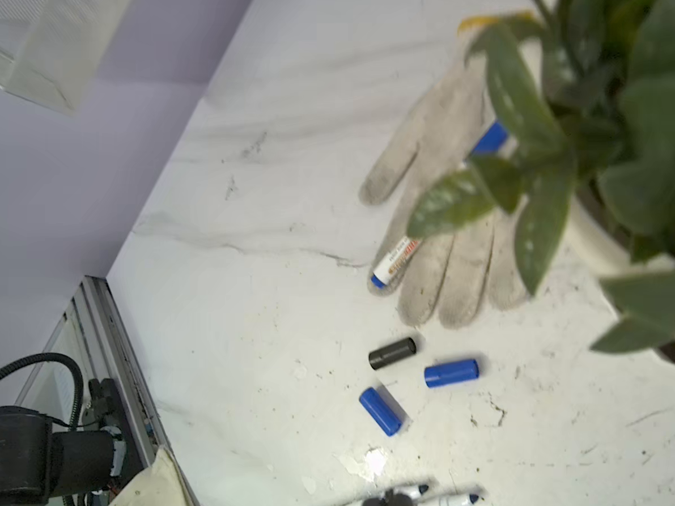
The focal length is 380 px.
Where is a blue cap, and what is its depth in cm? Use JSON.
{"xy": [448, 373], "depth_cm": 24.7}
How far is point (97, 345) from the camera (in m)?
0.546
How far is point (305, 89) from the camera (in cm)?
40.9
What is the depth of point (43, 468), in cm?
35.1
